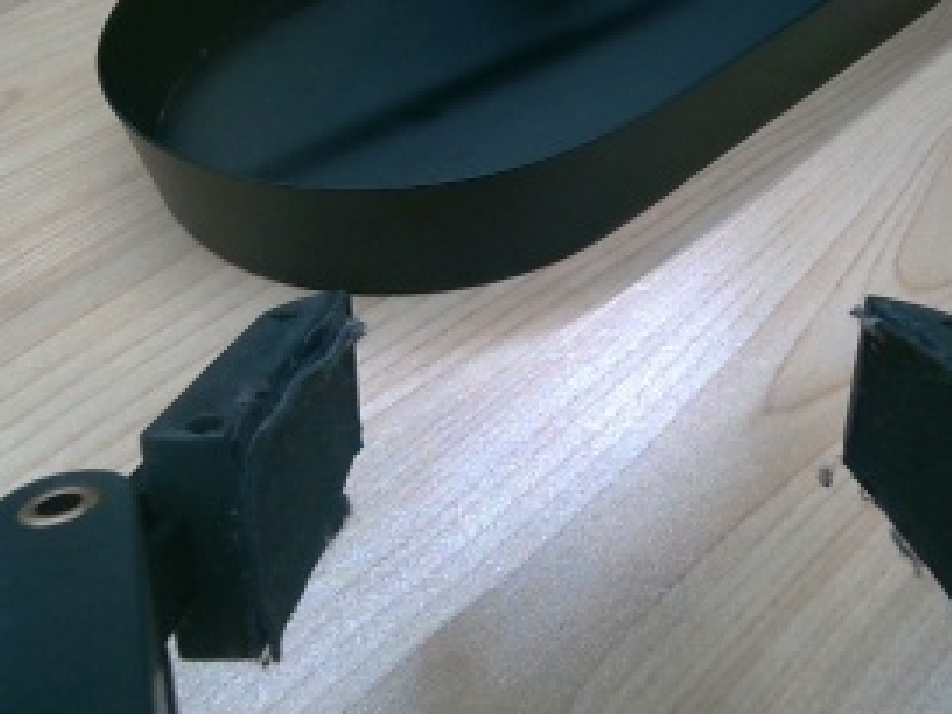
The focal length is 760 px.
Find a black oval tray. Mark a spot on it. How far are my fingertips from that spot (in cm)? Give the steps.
Where the fingertips would meet: pixel (597, 352), depth ≈ 11.4 cm
Black oval tray: pixel (369, 239), depth ≈ 15.3 cm
Forward = object depth − fingertip depth = 15.3 − 11.4 = 3.9 cm
Right of the fingertips ≈ -4.2 cm
Down from the fingertips ≈ -2.0 cm
Distance = √(forward² + right² + down²) = √(3.9² + (-4.2)² + (-2.0)²) = 6.1 cm
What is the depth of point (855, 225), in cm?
17.4
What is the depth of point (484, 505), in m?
0.134
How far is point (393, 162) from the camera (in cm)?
19.5
